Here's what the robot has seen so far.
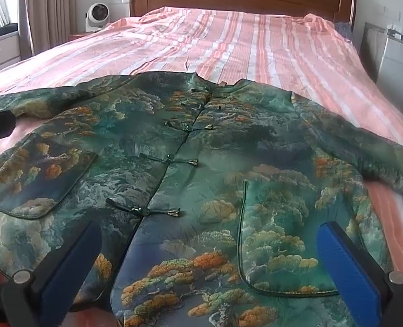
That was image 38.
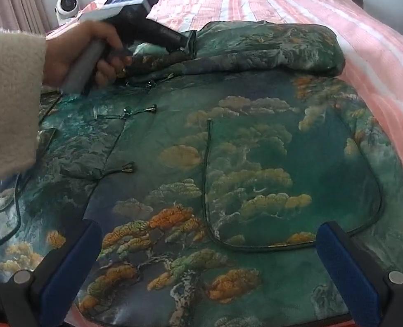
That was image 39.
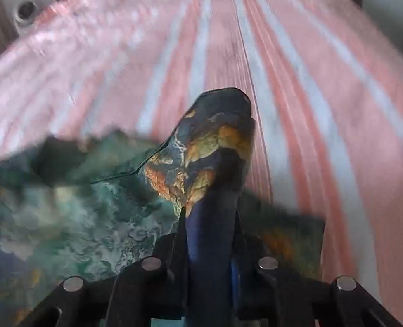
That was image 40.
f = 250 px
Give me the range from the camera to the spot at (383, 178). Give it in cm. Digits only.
24.9
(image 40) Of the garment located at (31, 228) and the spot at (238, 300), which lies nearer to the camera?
spot at (238, 300)
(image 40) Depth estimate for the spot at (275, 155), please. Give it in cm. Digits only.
30.9
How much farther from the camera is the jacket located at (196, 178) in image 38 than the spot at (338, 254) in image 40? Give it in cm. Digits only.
9.3
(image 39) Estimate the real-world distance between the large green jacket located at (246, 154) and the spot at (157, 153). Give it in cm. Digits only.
8.1
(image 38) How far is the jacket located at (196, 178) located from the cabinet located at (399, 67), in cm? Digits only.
186.9
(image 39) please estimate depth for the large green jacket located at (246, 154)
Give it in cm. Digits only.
21.4
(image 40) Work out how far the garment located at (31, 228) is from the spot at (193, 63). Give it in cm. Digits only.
42.3
